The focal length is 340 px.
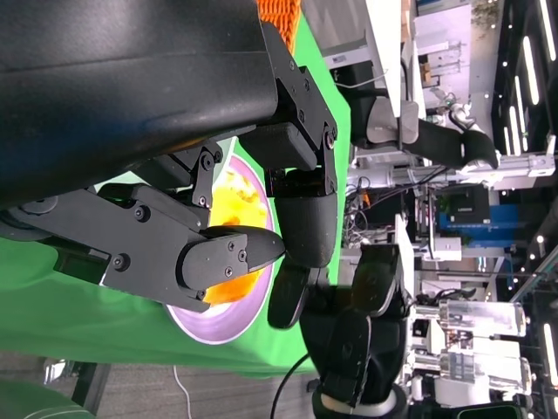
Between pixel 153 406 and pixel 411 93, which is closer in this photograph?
pixel 153 406

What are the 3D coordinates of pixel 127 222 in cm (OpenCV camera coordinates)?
(-3.8, 0.3, 8.2)

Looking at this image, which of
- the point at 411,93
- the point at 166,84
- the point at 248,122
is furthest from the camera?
the point at 411,93

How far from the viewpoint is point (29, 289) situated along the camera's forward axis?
216mm

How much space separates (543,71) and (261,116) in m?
5.50

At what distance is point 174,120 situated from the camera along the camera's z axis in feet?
0.22

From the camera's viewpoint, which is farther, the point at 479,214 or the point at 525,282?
the point at 525,282

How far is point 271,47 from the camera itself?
10.4 centimetres

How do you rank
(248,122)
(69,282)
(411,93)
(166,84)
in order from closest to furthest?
(166,84) → (248,122) → (69,282) → (411,93)

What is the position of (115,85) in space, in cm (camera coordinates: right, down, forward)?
(-2.9, -2.2, 5.9)

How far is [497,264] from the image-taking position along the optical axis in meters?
4.61

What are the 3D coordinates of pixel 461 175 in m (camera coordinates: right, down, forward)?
(1.300, -0.252, 2.512)

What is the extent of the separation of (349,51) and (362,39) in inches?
2.29

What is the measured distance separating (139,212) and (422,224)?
11.820 ft

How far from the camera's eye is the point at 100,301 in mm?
256

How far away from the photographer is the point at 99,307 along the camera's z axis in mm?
256

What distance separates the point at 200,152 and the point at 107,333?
0.22 metres

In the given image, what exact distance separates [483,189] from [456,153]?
114.0 cm

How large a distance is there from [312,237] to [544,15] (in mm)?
5563

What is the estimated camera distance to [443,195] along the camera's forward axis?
10.735 ft

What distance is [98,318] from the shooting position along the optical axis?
257 mm

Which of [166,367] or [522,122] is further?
[522,122]

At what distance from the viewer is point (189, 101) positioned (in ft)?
0.23
